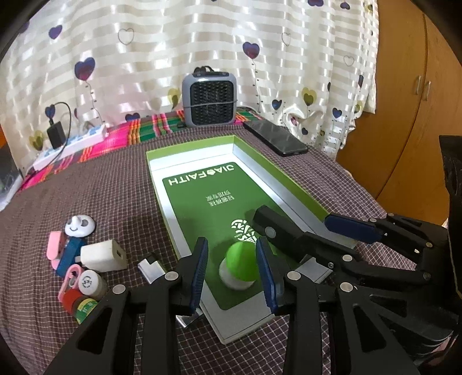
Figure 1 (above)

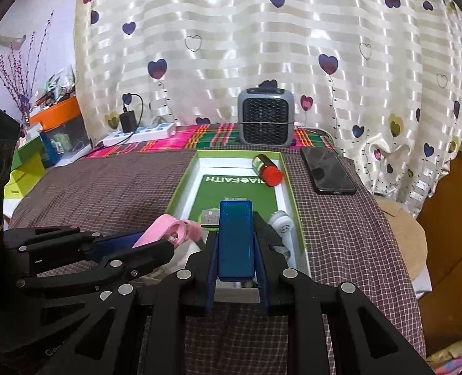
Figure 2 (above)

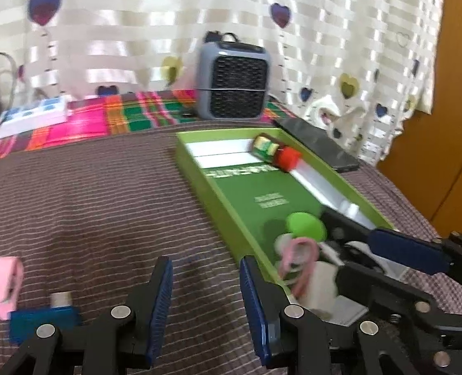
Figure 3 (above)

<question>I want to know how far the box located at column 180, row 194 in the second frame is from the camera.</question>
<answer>I'd say 249 mm.</answer>
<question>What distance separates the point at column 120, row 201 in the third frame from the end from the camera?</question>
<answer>204 mm.</answer>
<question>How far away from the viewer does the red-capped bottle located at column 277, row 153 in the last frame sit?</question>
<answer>Around 296 mm.</answer>
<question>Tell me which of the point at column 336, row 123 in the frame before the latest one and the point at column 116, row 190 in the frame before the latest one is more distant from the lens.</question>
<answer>The point at column 336, row 123 in the frame before the latest one, by depth.</answer>
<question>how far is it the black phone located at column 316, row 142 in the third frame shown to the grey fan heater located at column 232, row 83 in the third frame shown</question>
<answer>Estimated: 158 mm.</answer>
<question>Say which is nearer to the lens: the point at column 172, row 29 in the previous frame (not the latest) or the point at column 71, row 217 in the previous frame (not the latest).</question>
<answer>The point at column 71, row 217 in the previous frame (not the latest) is closer to the camera.</answer>
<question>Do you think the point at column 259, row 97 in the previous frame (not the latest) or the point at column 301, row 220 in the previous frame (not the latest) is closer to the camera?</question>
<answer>The point at column 301, row 220 in the previous frame (not the latest) sits closer.</answer>
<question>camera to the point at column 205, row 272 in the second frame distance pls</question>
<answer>I'd estimate 78 mm.</answer>
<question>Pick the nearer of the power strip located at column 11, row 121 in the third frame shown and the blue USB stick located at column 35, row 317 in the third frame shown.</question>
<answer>The blue USB stick.</answer>
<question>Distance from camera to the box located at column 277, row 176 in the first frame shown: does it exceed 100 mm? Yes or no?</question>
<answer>Yes.</answer>
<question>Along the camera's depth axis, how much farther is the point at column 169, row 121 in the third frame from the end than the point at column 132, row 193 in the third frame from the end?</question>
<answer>Around 197 mm deeper.</answer>
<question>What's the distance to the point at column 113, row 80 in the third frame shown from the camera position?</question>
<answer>Approximately 430 mm.</answer>
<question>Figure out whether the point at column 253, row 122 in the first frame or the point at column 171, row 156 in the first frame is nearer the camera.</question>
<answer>The point at column 171, row 156 in the first frame, it seems.</answer>
